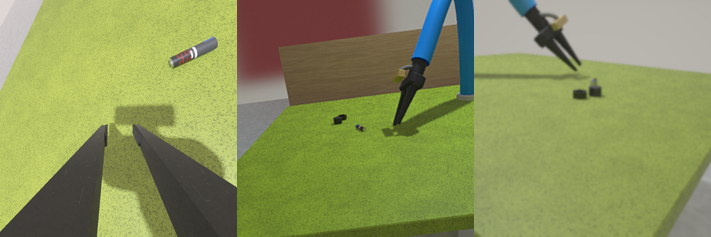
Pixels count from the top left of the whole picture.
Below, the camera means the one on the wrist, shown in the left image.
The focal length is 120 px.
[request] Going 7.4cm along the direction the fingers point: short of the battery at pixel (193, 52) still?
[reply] Nope
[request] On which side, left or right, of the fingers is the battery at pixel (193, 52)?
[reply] right
